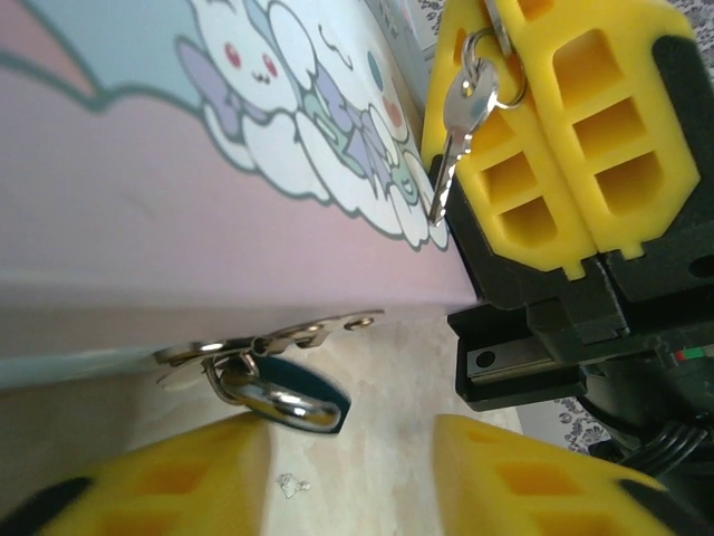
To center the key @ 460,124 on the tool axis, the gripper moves 2.0 cm to the right and 6.0 cm up.
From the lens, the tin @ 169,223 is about 3.5 cm away.
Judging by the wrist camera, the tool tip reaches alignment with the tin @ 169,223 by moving up.
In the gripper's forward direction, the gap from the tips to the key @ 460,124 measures 2.0 cm.
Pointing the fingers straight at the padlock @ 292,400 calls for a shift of 1.1 cm to the left and 1.6 cm up.
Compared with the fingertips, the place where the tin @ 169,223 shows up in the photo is higher.
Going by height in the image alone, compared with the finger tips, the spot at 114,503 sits lower.
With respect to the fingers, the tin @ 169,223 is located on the left.
